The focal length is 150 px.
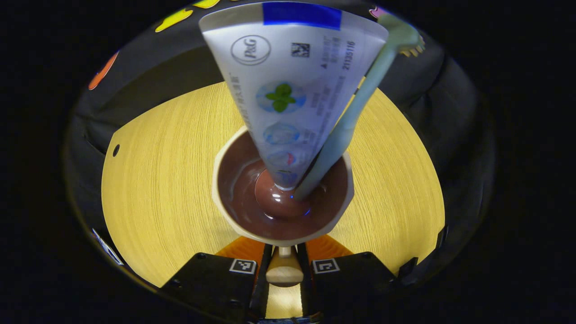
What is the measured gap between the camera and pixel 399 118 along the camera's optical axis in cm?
39.7

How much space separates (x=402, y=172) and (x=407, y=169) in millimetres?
28

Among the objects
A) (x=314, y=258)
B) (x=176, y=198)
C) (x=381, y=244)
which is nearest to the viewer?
(x=314, y=258)

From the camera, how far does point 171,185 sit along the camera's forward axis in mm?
295

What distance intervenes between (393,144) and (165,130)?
746 millimetres

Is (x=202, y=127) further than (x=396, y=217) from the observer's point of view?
Yes

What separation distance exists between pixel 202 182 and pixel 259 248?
0.936 ft

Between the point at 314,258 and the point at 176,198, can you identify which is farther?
the point at 176,198

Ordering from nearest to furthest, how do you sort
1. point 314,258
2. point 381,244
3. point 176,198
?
point 314,258 < point 381,244 < point 176,198

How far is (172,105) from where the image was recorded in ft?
1.240

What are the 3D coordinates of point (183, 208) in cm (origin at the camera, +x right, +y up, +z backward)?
(-25.2, -11.7, -27.3)

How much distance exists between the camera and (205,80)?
37.6 centimetres

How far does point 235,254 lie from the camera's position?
0.073m

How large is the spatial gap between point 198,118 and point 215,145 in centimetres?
13.9

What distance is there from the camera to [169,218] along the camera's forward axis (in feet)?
0.820

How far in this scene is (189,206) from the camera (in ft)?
0.907

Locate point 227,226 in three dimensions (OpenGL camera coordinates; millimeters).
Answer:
(-123, -141, -257)

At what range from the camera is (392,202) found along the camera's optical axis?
276 millimetres

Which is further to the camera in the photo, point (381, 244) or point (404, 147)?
point (404, 147)

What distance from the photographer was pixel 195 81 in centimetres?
36.8

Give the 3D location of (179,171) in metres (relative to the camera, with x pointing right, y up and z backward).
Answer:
(-0.283, -0.017, -0.307)

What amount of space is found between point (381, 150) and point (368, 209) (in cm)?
20.3

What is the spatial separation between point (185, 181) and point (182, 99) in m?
0.375
